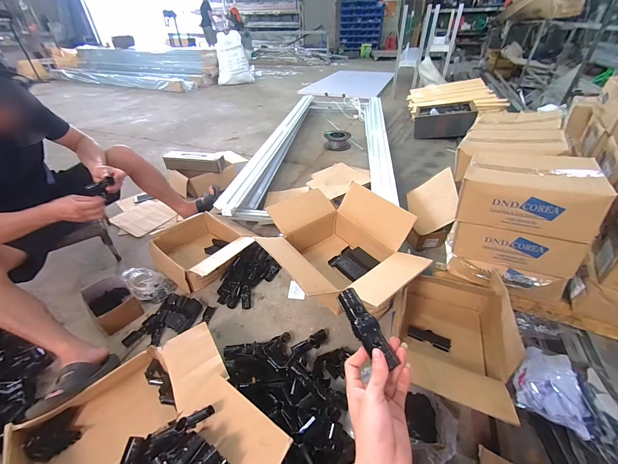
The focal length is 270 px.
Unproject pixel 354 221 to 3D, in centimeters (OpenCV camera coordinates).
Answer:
(17.9, -4.3, 107.1)

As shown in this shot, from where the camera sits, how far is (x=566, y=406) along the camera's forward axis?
689mm

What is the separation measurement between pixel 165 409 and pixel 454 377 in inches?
31.33

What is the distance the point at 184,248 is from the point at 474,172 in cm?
123.6

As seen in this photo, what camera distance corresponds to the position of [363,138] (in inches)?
93.19

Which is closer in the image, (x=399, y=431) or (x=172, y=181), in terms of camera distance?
(x=399, y=431)

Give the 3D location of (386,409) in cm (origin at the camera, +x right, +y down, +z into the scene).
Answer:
(9.2, 20.9, 32.1)

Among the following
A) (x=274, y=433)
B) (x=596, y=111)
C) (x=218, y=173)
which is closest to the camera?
(x=274, y=433)

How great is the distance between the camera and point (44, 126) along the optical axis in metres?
0.991

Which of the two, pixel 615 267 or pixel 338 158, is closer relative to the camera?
pixel 615 267

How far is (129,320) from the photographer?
101.3 cm

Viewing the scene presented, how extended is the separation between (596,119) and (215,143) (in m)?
2.471

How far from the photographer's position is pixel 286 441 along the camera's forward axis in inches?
23.76

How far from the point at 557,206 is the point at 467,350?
0.508m

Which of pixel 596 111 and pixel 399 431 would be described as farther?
pixel 596 111

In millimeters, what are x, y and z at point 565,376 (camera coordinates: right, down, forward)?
(664, 374, 701)

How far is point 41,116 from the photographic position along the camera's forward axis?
37.99 inches

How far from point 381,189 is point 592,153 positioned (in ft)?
2.597

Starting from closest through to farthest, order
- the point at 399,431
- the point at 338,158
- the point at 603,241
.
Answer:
the point at 399,431
the point at 603,241
the point at 338,158

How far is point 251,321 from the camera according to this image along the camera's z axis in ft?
3.363

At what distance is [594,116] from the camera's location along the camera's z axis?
1.071 m

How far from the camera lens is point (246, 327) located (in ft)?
3.293

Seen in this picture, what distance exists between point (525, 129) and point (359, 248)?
2.617 ft
